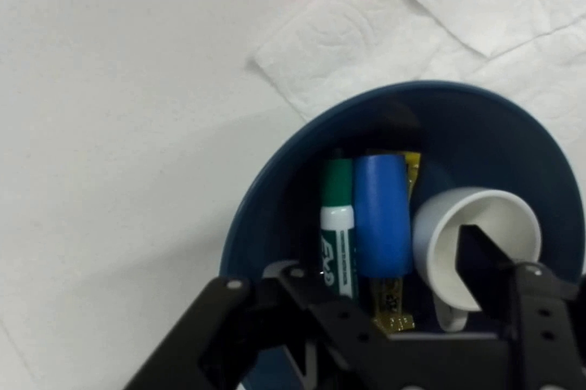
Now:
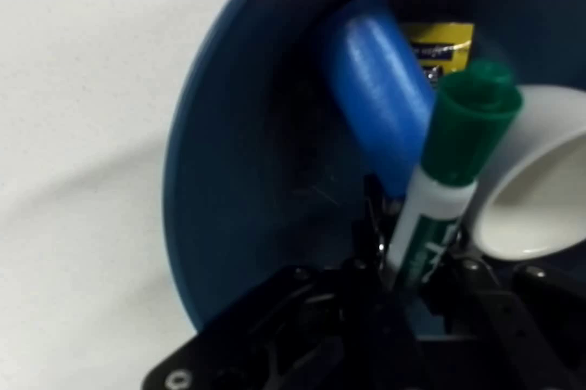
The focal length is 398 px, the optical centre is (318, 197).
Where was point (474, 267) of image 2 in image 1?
on the gripper
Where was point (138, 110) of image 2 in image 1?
[198, 189]
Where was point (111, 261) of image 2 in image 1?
[153, 299]
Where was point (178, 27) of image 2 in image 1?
[236, 138]
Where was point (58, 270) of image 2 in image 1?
[111, 303]
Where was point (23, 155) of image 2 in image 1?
[109, 213]
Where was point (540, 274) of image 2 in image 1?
on the gripper
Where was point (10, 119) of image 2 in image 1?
[107, 187]
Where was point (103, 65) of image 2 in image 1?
[181, 157]
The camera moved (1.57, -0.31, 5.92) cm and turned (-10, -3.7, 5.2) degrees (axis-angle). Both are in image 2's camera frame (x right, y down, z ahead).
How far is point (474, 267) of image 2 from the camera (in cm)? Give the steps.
In image 1: it moves with the camera, so can't triangulate
Estimated depth ≈ 12.5 cm
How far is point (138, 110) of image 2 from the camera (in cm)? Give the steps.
In image 1: (198, 189)
Lens distortion: small
Without the rotation = (198, 189) rotated by (10, 3.7, -5.2) degrees = (220, 129)
Shift in x = 220 - 138 = 82 px
Pixels from centre = 220 - 318 = -98 px
Depth = (focal length · move right - pixels from centre · move ahead) / shift = (398 · 1.57 - (-98) · 5.92) / 82 = (624.86 - (-580.16)) / 82 = 1205.02 / 82 = 14.7 cm
